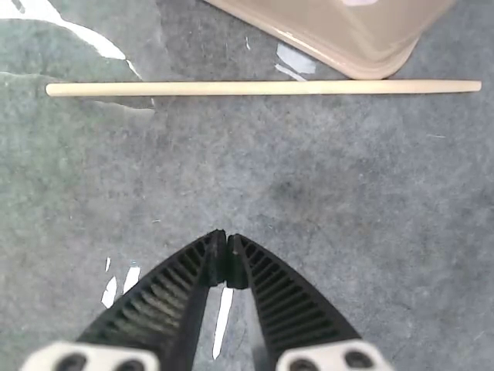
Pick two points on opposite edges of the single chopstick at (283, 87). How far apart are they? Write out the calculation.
True size ≈ 19.9 cm
Edges: (45, 90), (481, 86)
Apparent size = sqrt((481 - 45)^2 + (90 - 86)^2) = 436 px
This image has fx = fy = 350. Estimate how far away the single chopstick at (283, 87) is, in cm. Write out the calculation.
Depth = focal length * true size / apparent size = 350 * 19.9 / 436 = 16.0 cm
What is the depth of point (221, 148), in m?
0.163
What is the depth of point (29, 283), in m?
0.173
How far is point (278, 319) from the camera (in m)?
0.087
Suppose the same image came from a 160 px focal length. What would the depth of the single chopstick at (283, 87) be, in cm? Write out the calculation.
Depth = focal length * true size / apparent size = 160 * 19.9 / 436 = 7.3 cm
